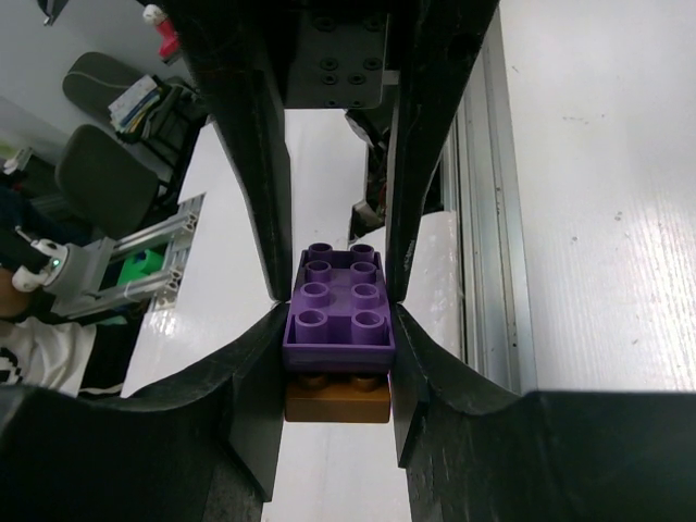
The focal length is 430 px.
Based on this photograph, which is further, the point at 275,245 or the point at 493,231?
the point at 493,231

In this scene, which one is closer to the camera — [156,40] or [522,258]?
[522,258]

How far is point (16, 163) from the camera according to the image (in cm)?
224.0

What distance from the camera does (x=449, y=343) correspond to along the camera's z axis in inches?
16.18

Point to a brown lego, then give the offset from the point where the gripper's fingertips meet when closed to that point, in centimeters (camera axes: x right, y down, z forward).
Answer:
[337, 399], offset (0.0, 2.2, -2.5)

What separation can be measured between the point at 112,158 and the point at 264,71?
2.071m

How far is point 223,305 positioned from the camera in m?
0.648

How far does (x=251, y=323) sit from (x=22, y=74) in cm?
252.9

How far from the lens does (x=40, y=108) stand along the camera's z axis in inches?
90.44

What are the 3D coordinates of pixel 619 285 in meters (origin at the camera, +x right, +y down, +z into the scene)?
(0.219, 0.023, 0.353)

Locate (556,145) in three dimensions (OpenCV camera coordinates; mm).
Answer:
(208, -118, 443)

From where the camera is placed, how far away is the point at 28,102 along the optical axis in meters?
2.256

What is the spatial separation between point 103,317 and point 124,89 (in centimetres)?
211.6

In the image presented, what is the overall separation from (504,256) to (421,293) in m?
0.092

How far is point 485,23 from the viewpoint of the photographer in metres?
0.103

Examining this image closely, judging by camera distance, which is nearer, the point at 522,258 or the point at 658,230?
the point at 658,230

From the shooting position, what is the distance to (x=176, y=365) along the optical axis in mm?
653

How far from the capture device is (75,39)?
238.8 cm
